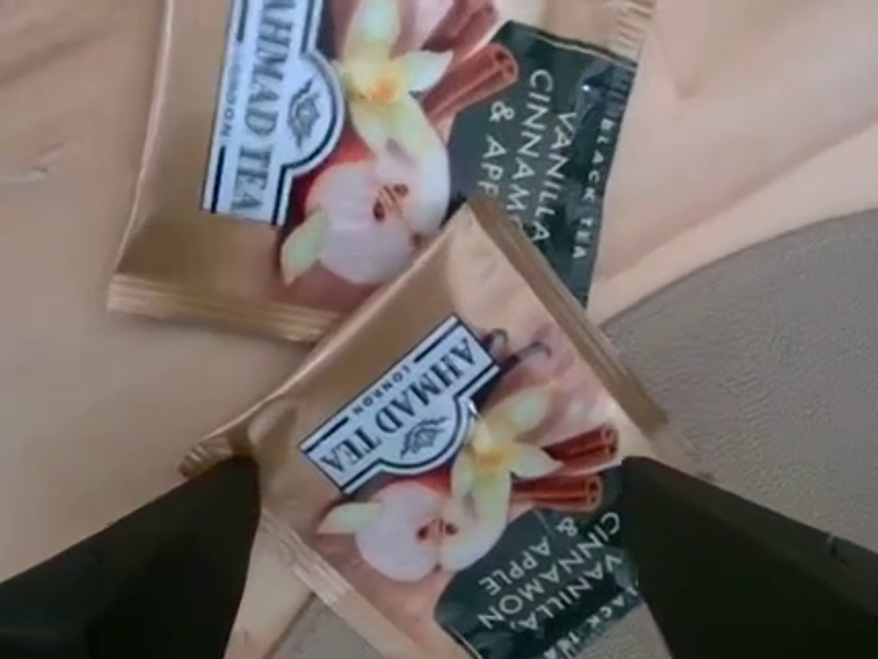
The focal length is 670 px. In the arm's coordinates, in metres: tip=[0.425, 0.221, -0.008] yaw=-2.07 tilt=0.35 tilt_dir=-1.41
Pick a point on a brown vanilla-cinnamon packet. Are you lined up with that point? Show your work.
Brown vanilla-cinnamon packet: at (349, 111)
Spot straight below the gripper: (442, 491)
Offset right in the image ~ -0.017 m
Offset up in the image ~ 0.057 m
Image right, in the arm's axes = (cos(yaw), sin(yaw)) = (cos(-2.07), sin(-2.07)) = (-0.479, -0.878)
Image up, in the arm's axes = (-sin(yaw), cos(yaw)) = (0.878, -0.479)
Move = offset right * image right + offset up * image up = -0.017 * (-0.479, -0.878) + 0.057 * (0.878, -0.479) = (0.058, -0.012) m
New position = tip + move = (0.425, 0.221) + (0.058, -0.012) = (0.483, 0.209) m
Length of the move = sqrt(0.058**2 + (-0.012)**2) = 0.059 m
Lined up (within 0.02 m)? 0.059 >= 0.02, so no
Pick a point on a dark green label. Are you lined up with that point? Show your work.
Dark green label: at (542, 596)
Spot straight below the gripper: (442, 491)
Offset right in the image ~ 0.017 m
Offset up in the image ~ -0.018 m
Image right, in the arm's axes = (cos(yaw), sin(yaw)) = (cos(-2.07), sin(-2.07)) = (-0.479, -0.878)
Image up, in the arm's axes = (-sin(yaw), cos(yaw)) = (0.878, -0.479)
Move = offset right * image right + offset up * image up = 0.017 * (-0.479, -0.878) + (-0.018) * (0.878, -0.479) = (-0.024, -0.006) m
New position = tip + move = (0.425, 0.221) + (-0.024, -0.006) = (0.401, 0.215) m
Length of the move = sqrt((-0.024)**2 + (-0.006)**2) = 0.025 m
Lined up (within 0.02 m)? 0.025 >= 0.02, so no
